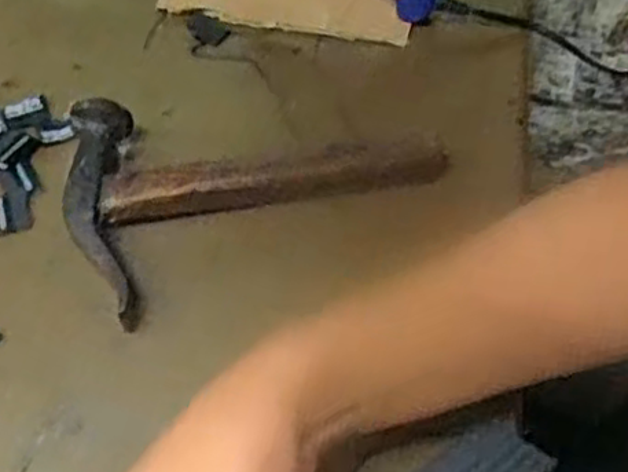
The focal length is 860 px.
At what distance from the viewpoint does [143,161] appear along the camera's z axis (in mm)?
450

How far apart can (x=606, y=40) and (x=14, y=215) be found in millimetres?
383

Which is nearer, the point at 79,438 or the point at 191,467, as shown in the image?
the point at 191,467

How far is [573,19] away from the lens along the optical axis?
605mm

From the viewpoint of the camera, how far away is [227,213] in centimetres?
42.4

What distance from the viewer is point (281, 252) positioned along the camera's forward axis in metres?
0.43

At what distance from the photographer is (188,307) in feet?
1.35

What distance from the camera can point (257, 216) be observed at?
16.77 inches

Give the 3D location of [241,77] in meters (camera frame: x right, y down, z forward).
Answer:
(-0.043, -0.093, 0.497)

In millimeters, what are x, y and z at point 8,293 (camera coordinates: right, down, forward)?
(-145, 27, 406)

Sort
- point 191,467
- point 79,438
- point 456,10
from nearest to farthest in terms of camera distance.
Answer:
1. point 191,467
2. point 79,438
3. point 456,10

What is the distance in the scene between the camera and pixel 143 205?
416mm

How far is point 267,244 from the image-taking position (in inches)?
16.80

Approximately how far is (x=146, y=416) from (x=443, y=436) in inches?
5.05

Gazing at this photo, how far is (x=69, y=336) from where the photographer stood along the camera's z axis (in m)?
0.40

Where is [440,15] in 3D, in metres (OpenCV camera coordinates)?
(0.074, -0.128, 0.498)

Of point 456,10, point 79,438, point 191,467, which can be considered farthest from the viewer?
point 456,10

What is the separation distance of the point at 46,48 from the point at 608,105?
0.38 metres

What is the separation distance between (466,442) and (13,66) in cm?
32.3

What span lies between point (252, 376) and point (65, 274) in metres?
0.17

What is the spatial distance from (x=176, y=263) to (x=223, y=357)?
5.1 cm
